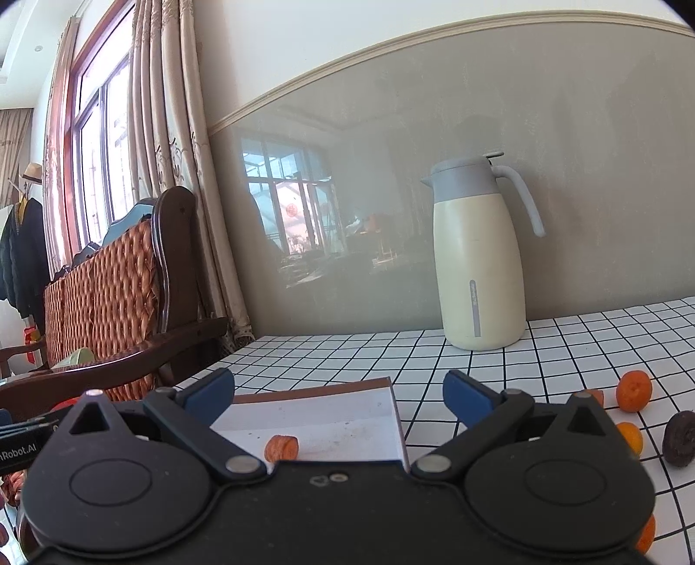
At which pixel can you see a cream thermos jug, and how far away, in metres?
(478, 265), 0.403 metres

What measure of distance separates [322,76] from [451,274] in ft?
1.625

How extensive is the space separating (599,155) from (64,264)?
2.124m

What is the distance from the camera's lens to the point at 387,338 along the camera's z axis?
565 millimetres

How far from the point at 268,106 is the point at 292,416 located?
2.162 feet

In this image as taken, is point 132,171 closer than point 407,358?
No

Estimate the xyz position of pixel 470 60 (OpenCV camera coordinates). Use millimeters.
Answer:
(238, -428, 441)

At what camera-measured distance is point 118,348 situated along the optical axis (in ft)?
2.356

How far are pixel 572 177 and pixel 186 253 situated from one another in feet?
2.676

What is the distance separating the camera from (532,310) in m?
0.500

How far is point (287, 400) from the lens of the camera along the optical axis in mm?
329

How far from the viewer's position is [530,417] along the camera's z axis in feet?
0.240

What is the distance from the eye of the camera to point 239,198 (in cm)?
74.0

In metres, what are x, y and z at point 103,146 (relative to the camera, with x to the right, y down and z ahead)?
(-1.209, -0.756, 1.195)

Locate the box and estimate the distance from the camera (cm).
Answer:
(322, 393), 32.4 cm

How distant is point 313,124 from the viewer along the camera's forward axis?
2.004ft

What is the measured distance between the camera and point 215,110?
2.403 ft

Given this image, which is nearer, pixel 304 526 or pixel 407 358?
pixel 304 526

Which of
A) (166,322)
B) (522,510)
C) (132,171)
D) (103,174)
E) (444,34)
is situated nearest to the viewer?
(522,510)
